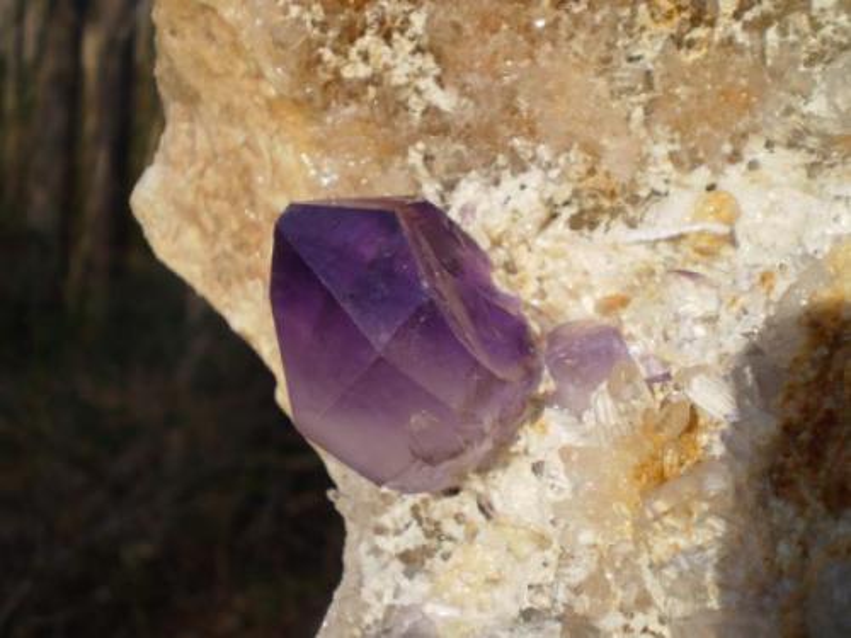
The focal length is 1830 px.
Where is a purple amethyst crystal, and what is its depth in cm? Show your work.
Position in the image: (397, 339)
Endpoints: (315, 203), (472, 468)
Size in pixels = sqrt((472 - 315)^2 + (468 - 203)^2) = 308 px
Actual size ≈ 2.7 cm
Distance = focal length * actual size / size in pixels = 1830 * 2.7 / 308 = 16.0 cm
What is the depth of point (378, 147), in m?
0.172
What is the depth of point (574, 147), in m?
0.168
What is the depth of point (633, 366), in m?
0.164
